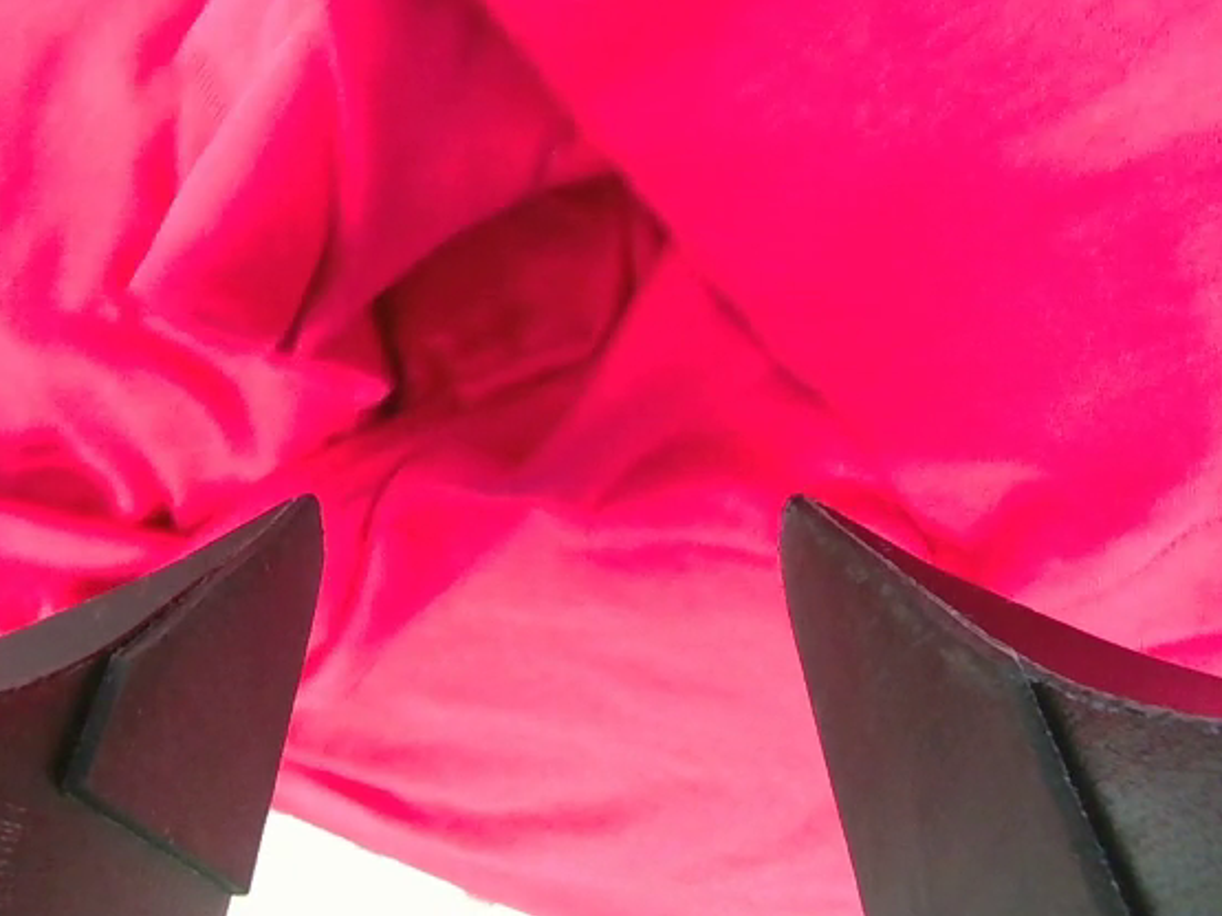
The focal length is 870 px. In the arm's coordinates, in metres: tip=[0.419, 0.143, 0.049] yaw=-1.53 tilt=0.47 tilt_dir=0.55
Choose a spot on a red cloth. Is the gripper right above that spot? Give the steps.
Red cloth: pixel (551, 223)
Where the gripper would land: (572, 468)
Gap right in the picture ≈ -0.007 m
Gap up in the picture ≈ 0.043 m
Picture right, in the arm's axes = (cos(yaw), sin(yaw)) = (cos(-1.53), sin(-1.53)) = (0.041, -0.999)
Picture up, in the arm's axes = (-sin(yaw), cos(yaw)) = (0.999, 0.041)
Move = gap right * picture right + gap up * picture up = -0.007 * (0.041, -0.999) + 0.043 * (0.999, 0.041) = (0.043, 0.009) m
Target = tip + move = (0.419, 0.143) + (0.043, 0.009) = (0.462, 0.152) m
Distance to move = sqrt(0.043^2 + 0.009^2) = 0.044 m
Lined up (within 0.02 m)? 0.044 >= 0.02, so no
